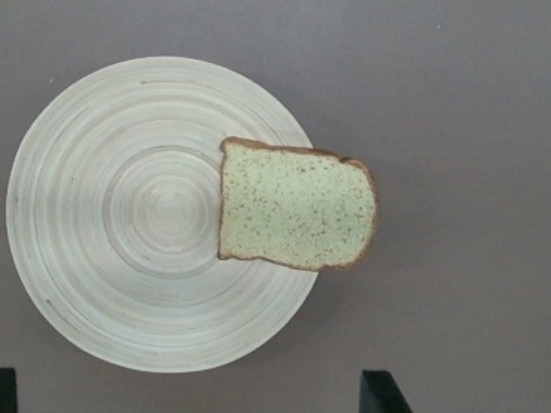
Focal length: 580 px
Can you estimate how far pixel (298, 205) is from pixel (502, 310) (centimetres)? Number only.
25.1
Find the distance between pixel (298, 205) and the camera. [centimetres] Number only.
52.2
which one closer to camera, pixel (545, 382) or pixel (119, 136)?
pixel (119, 136)
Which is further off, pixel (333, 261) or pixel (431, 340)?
pixel (431, 340)
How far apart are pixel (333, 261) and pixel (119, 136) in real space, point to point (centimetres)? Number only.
22.7
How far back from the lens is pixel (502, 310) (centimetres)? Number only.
61.4
